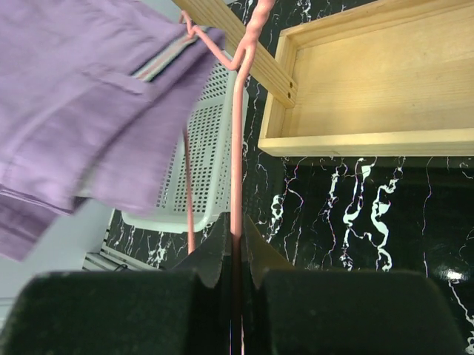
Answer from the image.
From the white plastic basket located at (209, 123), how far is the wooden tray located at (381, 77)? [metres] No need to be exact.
0.37
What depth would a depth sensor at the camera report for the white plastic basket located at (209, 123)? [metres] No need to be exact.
0.68
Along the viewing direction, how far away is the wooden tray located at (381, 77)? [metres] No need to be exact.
0.45
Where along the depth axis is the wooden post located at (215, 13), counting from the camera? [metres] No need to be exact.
0.37
